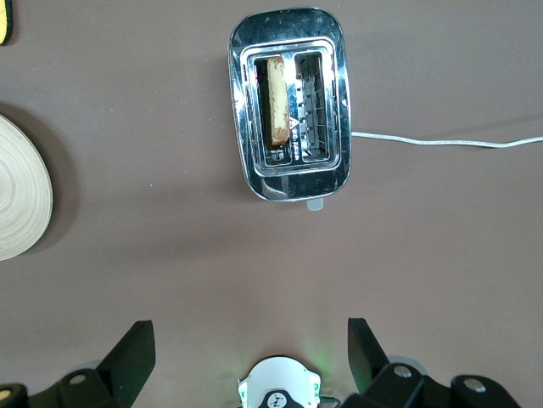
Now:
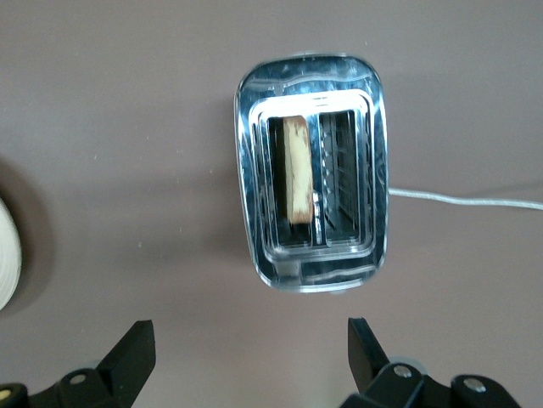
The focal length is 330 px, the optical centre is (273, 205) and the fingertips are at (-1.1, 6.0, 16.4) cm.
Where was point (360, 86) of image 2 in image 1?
[325, 32]
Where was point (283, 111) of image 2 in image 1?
[266, 53]
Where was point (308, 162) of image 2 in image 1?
[284, 88]
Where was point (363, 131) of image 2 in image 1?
[329, 69]
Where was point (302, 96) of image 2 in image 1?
[280, 41]
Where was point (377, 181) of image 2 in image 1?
[341, 108]
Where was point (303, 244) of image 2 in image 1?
[285, 163]
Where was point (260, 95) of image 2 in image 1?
[248, 40]
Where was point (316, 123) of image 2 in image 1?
[292, 63]
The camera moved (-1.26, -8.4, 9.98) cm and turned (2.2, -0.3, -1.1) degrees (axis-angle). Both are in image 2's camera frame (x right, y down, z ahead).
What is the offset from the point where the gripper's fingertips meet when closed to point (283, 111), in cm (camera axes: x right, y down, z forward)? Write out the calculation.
Match in image 1: (266, 53)
Lens distortion: small
With the camera's turn undone = (266, 53) rotated by (-2.2, 0.3, 1.1) degrees = (271, 68)
Parallax in y = 68 - 111 = -43 px
Pixels from centre = 68 - 205 = -137 px
Depth = (focal length × move down - pixels from centre × move ahead) / parallax = (330 × (-8.4) - (-137) × 9.98) / (-43) = (-2772 - (-1367.26)) / (-43) = -1404.74 / (-43) = 32.7 cm
Right of the camera = (x - centre x) × depth / focal length = (283 - 273) × 32.7 / 330 = 1.0 cm
Down from the camera = (y - centre y) × depth / focal length = (111 - 205) × 32.7 / 330 = -9.3 cm
From the fingertips = (right, down, depth) - fingertips = (1.0, -9.3, 32.7) - (-1.1, 6.0, 16.4) = (2.1, -15.3, 16.3) cm
Would closing now pinch that exact spot? no
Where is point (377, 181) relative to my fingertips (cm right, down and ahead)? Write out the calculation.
Match in image 1: (341, 108)
Lens distortion: small
With the camera's turn undone = (341, 108) rotated by (-2.2, 0.3, 1.1) degrees = (344, 123)
Parallax in y = 123 - 181 = -58 px
Pixels from centre = 123 - 205 = -82 px
Depth = (focal length × move down - pixels from centre × move ahead) / parallax = (330 × (-8.4) - (-82) × 9.98) / (-58) = (-2772 - (-818.36)) / (-58) = -1953.64 / (-58) = 33.7 cm
Right of the camera = (x - centre x) × depth / focal length = (377 - 273) × 33.7 / 330 = 10.6 cm
Down from the camera = (y - centre y) × depth / focal length = (181 - 205) × 33.7 / 330 = -2.5 cm
From the fingertips = (right, down, depth) - fingertips = (10.6, -2.5, 33.7) - (-1.1, 6.0, 16.4) = (11.7, -8.5, 17.3) cm
Would closing now pinch that exact spot? no
